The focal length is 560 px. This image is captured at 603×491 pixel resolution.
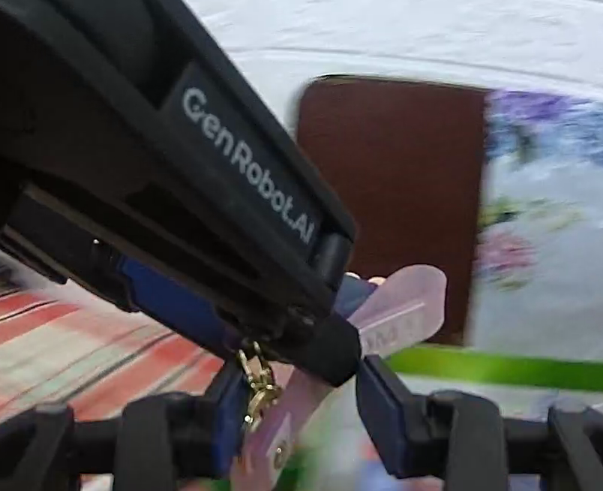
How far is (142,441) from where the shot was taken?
3.13 inches

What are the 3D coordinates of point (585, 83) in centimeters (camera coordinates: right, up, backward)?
(23.3, 13.3, -40.5)

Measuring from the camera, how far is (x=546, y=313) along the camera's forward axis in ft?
1.38

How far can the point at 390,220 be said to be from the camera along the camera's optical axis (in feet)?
1.47

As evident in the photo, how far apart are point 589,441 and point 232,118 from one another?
77 mm

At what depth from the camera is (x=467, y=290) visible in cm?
43.8

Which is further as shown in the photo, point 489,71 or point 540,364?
point 489,71

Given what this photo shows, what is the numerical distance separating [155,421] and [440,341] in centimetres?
39.5

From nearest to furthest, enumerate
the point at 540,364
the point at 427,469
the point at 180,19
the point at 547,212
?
the point at 180,19
the point at 427,469
the point at 540,364
the point at 547,212

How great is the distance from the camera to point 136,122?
0.204ft

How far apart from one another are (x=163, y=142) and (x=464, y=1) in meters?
0.43

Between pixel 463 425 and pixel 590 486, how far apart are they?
0.03 meters

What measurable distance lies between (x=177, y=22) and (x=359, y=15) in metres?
0.42

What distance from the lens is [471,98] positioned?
417mm

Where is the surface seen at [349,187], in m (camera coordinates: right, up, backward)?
(0.039, 0.048, -0.456)

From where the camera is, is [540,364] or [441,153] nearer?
[540,364]

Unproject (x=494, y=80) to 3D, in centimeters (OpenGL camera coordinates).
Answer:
(15.8, 13.5, -42.5)

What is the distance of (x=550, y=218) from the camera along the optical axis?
1.338 ft

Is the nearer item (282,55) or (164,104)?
(164,104)

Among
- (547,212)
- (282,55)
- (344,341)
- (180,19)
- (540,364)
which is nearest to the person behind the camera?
(180,19)

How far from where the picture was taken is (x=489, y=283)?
1.412 ft

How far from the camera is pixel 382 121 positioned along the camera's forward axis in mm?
441

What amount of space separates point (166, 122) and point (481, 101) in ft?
1.30
